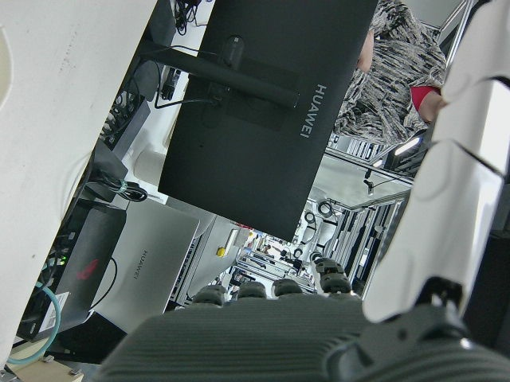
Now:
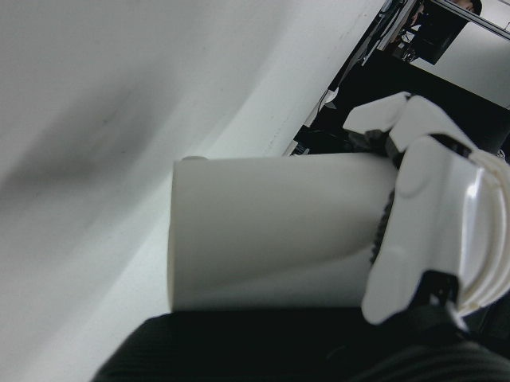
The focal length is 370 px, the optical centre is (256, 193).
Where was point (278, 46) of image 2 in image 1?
out of view
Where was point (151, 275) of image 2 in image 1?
out of view
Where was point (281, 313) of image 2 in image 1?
out of view
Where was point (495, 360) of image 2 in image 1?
on the gripper
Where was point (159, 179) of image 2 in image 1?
out of view
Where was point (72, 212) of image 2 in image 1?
out of view
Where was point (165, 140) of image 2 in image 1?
out of view
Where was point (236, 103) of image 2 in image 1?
out of view
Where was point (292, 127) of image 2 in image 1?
[112, 45]
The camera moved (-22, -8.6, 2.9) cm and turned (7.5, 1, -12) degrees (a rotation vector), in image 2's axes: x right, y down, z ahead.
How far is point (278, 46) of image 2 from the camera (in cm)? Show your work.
Same point in image 1: out of view, so can't triangulate
Depth ~ 26.1 cm
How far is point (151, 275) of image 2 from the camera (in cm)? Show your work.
Same point in image 1: out of view, so can't triangulate
Depth ~ 29.7 cm
